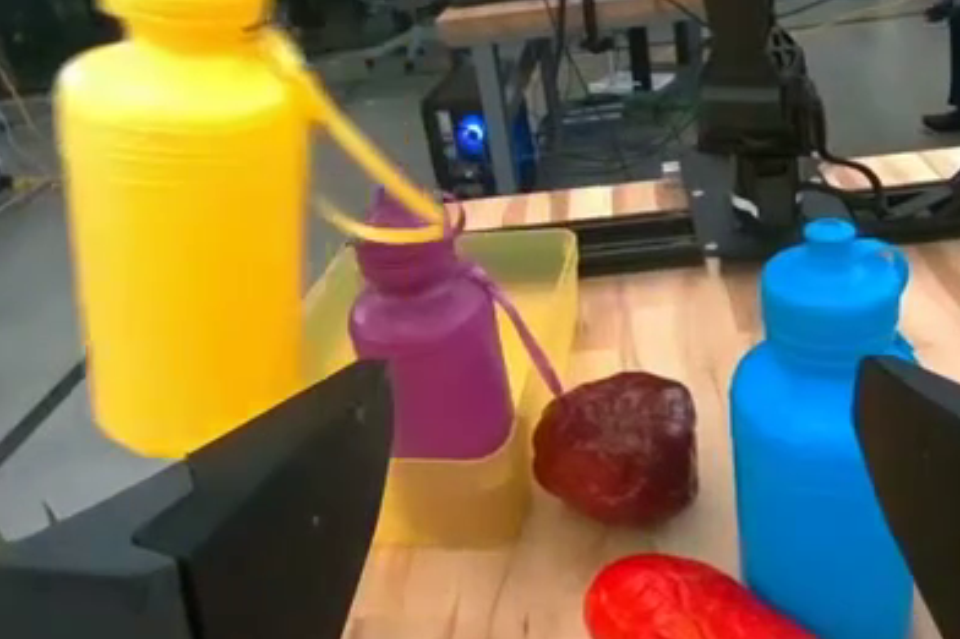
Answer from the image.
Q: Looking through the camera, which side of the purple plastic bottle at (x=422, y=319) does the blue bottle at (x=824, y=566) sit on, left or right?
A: Right
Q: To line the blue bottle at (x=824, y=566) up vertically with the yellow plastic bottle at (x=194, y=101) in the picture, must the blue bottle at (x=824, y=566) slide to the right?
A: No
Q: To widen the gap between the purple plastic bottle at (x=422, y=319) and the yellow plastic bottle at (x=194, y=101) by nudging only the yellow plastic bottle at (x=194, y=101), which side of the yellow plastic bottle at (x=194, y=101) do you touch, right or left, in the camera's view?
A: Right
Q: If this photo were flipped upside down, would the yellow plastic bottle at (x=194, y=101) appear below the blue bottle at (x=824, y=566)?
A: Yes
